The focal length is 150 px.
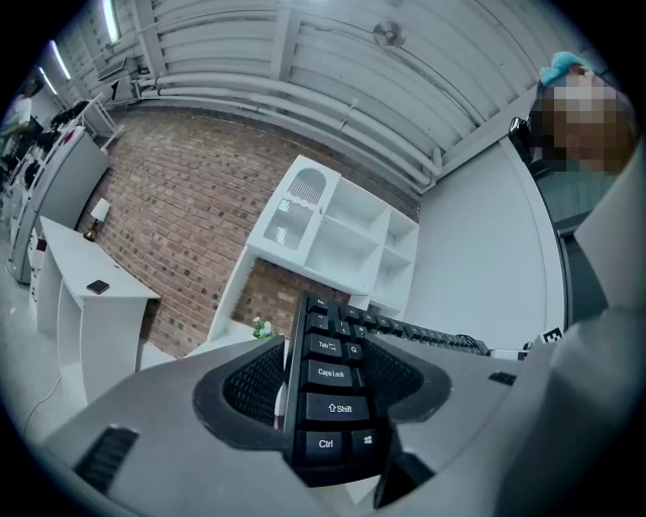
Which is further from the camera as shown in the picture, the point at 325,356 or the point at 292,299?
the point at 292,299

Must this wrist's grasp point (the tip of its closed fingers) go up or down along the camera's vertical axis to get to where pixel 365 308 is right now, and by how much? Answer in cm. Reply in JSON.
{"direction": "down", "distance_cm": 22.5}

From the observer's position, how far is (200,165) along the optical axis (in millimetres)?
929

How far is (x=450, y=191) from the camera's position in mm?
1120

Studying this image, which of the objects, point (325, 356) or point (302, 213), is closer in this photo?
point (325, 356)

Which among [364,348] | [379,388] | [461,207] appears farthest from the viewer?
[461,207]

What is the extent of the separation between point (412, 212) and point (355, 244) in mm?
942

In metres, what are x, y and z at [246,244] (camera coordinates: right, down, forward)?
(-0.366, -0.064, 0.675)

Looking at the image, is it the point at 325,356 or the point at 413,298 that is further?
the point at 413,298

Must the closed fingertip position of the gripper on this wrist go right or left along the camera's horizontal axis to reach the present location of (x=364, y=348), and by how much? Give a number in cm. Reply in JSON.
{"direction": "right", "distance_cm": 2.3}

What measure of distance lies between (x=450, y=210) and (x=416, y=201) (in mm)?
493

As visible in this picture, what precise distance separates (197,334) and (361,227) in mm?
1384

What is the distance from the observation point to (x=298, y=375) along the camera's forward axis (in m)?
0.089

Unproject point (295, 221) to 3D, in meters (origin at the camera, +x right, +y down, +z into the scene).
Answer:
(-0.148, -0.189, 0.762)

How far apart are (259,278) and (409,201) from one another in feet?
5.355

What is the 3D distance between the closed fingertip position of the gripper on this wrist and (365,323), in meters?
0.039

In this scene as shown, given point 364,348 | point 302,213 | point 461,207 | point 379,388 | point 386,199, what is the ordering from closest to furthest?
point 379,388, point 364,348, point 302,213, point 461,207, point 386,199

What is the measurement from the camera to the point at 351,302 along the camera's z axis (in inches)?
38.49

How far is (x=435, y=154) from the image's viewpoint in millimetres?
1121

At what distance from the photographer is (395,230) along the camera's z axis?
1174 mm

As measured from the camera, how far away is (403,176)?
129.2cm

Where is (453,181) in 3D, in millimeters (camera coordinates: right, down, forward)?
(1233, -736, 1097)

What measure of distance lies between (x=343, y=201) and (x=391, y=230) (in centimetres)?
46.9

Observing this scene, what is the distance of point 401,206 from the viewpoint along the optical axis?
142.6 cm

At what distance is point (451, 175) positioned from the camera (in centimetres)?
113.6

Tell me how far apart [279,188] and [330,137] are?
89.7 cm

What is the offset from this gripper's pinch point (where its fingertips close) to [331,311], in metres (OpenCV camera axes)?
(-0.001, -0.005, 0.023)
